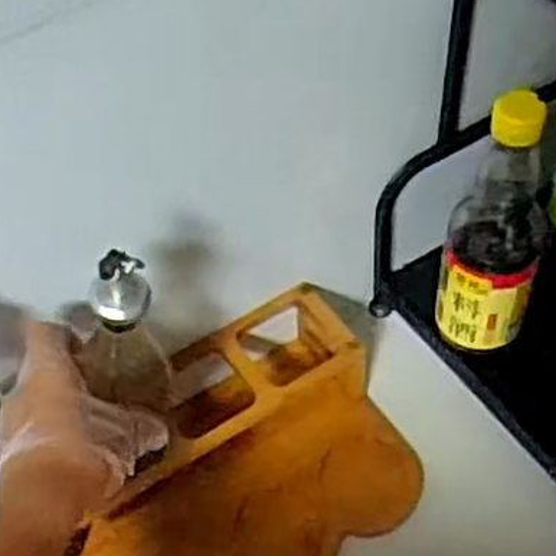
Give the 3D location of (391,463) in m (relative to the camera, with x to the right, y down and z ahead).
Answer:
(0.086, 0.142, 0.743)

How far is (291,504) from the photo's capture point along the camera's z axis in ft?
2.403

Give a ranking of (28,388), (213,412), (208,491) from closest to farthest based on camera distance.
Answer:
(28,388) → (208,491) → (213,412)

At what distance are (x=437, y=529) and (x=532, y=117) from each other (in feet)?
1.005

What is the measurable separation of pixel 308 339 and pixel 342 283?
54mm

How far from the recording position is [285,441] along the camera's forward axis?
76.1 cm

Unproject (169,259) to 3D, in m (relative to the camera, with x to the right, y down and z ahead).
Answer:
(-0.075, -0.012, 0.661)

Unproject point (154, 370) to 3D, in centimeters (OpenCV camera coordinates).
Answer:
(-7.8, 5.9, 60.6)

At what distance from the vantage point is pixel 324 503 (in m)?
0.731

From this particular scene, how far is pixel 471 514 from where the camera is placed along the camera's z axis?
724 millimetres

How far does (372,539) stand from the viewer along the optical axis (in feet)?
2.337

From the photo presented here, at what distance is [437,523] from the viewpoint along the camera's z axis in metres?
0.726

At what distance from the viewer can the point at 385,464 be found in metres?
0.742

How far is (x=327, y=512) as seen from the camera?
0.727 meters

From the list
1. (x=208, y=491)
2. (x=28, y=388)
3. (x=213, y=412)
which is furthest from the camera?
(x=213, y=412)

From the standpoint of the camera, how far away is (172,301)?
2.210 feet

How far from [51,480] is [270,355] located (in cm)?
41.6

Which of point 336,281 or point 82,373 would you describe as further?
point 336,281

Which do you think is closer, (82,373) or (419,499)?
(82,373)

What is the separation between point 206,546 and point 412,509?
0.156 metres

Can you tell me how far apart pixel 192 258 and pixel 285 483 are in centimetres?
19.6

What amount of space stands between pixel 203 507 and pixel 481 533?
8.18 inches
